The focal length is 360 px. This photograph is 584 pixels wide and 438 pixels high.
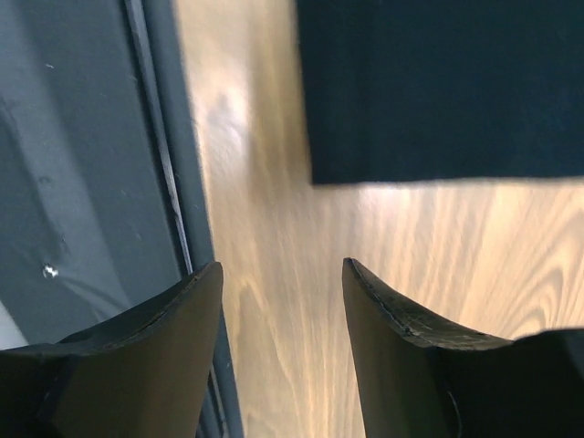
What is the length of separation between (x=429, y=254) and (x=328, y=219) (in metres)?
0.058

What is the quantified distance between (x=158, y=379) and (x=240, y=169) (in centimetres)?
11.1

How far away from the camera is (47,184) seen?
0.181 meters

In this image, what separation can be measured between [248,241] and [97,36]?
114mm

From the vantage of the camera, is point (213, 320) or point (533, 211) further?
point (533, 211)

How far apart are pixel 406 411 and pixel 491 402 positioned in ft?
0.088

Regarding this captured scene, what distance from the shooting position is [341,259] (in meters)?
0.197

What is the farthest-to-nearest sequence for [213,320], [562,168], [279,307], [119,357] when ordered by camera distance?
1. [279,307]
2. [562,168]
3. [213,320]
4. [119,357]

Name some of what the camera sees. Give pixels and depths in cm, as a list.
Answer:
- black t-shirt [438, 82]: 14.7 cm

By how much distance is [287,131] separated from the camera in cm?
16.2

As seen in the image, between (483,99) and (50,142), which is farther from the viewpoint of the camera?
(50,142)

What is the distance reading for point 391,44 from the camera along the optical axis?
141mm

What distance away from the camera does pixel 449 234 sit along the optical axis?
184 mm

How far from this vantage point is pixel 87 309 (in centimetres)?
22.8

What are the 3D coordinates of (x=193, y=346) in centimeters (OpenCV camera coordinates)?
(-2.9, 3.7, 10.6)

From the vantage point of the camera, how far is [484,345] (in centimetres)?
6.2

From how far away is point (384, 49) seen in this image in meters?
0.142

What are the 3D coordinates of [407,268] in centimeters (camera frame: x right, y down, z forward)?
(6.2, 2.6, 19.8)
